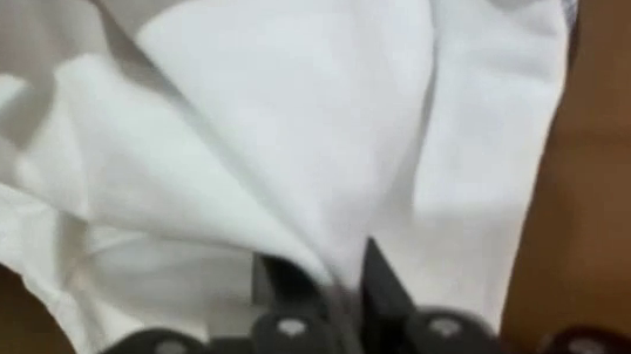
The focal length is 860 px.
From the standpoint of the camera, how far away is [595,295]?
2.438ft

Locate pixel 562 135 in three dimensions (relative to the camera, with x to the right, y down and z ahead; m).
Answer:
(0.175, -0.029, 0.669)

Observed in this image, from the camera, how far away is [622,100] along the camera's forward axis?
66.9 cm

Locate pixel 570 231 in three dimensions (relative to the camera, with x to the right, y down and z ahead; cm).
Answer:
(19.3, 4.3, 70.9)

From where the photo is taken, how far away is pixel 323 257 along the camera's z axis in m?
0.152

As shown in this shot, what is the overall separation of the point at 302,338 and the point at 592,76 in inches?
22.64

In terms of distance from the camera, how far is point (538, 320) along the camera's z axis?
0.745 metres

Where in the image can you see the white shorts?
(280, 59)

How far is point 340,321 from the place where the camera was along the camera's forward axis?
0.151 metres

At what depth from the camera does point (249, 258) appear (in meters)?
0.161

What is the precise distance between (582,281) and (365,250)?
60.6cm

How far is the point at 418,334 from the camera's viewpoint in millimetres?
133

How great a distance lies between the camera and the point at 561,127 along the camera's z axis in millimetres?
667
